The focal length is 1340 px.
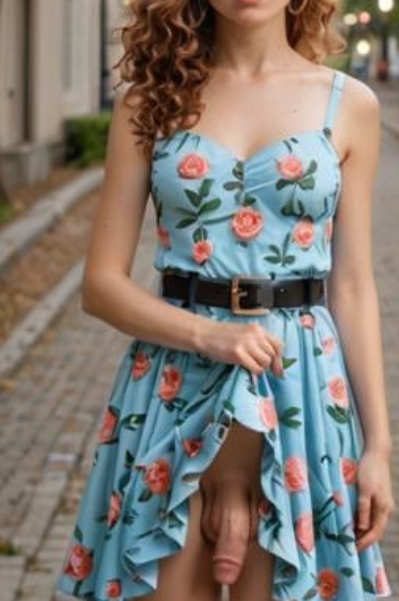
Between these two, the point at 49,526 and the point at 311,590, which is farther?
the point at 49,526

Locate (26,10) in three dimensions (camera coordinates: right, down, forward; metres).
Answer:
(-2.68, -4.47, 20.34)

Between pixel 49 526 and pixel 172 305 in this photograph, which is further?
pixel 49 526

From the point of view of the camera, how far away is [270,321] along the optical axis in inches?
96.7

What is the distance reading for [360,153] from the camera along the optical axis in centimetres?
258

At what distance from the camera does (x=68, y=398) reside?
763 cm

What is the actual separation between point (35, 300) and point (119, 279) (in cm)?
800

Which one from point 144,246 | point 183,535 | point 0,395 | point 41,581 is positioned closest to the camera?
point 183,535

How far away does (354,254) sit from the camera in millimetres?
2621

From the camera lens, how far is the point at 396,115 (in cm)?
3914

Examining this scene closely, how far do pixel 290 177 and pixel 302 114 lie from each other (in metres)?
0.15

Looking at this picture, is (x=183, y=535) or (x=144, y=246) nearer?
(x=183, y=535)

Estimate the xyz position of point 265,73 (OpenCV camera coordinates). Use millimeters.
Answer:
(129, -442, 2584)

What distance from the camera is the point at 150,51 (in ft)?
8.50

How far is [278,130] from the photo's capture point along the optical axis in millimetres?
2491

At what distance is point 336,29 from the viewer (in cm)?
279

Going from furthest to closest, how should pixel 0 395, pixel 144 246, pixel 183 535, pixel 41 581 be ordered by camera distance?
pixel 144 246 > pixel 0 395 > pixel 41 581 > pixel 183 535

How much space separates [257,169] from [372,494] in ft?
2.12

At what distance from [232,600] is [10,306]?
7.79m

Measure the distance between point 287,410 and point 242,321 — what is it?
0.60 feet

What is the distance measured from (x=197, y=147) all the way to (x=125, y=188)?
185 millimetres

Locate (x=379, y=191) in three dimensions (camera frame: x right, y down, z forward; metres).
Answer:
(2.63, -1.59, 19.56)

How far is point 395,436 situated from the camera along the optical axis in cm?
692
